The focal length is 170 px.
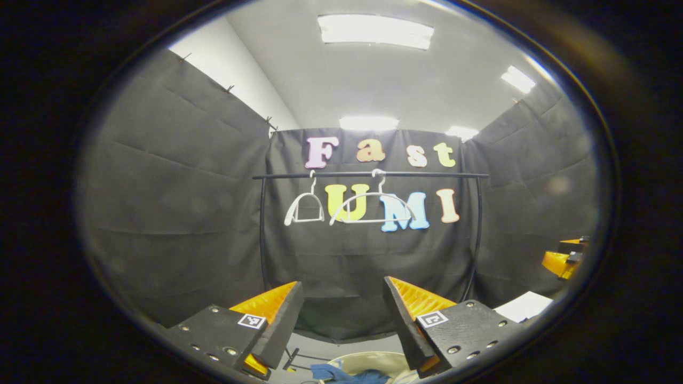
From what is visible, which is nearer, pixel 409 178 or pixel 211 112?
pixel 211 112

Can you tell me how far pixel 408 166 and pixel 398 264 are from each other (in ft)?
3.209

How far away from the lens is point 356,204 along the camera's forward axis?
140.2cm

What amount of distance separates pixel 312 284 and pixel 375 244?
637 millimetres

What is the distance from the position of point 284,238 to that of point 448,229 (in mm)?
1430

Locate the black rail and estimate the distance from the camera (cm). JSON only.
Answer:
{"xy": [368, 174], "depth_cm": 69.5}

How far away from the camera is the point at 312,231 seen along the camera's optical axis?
4.407ft

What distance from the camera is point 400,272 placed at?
1.182 m

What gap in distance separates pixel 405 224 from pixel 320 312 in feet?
3.678

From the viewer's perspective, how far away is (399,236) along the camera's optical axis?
1276 millimetres

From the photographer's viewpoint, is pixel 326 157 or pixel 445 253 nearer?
pixel 445 253

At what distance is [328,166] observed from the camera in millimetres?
1543

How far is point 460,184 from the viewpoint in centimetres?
135.5

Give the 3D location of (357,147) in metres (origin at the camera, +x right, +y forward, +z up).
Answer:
(0.156, 1.567, 0.496)

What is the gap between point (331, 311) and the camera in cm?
109.4

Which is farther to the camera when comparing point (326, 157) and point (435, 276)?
point (326, 157)

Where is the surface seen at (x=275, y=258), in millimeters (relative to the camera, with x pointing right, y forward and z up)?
(-564, 1288, -639)

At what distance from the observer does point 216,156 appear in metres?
0.957

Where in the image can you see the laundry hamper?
[373,360]
